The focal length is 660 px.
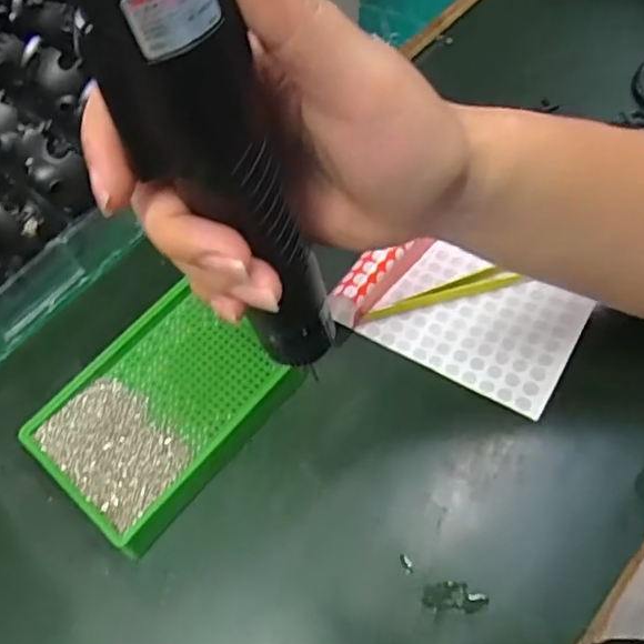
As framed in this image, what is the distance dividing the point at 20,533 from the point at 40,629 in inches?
1.97

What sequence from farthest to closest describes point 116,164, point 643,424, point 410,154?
1. point 643,424
2. point 410,154
3. point 116,164

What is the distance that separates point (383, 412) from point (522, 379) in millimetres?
78

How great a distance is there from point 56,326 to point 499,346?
0.271 meters

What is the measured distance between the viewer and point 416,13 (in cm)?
53.6

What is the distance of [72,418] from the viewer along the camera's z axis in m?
0.354

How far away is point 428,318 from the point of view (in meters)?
0.410

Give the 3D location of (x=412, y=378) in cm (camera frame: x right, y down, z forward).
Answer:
(5.0, 3.1, 39.3)

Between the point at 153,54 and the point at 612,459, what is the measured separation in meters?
0.321

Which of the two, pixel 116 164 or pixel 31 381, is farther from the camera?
pixel 31 381

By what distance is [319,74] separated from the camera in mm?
180

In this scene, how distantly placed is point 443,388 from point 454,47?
0.303 m

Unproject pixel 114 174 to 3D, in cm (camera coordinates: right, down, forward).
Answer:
(-6.1, -4.4, 18.6)

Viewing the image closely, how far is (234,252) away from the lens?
20.2 centimetres

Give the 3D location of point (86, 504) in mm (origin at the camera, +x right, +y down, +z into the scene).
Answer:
(-121, 93, 328)

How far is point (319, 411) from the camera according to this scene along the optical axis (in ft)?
1.279

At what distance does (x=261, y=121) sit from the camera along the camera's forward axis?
0.198m

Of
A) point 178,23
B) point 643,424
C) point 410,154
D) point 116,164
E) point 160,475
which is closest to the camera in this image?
point 178,23

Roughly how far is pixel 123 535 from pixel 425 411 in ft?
0.588

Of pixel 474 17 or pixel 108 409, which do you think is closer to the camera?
pixel 108 409

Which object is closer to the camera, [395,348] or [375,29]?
[395,348]

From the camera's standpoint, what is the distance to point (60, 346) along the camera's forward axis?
15.72 inches

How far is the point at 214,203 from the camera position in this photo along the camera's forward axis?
0.678 ft
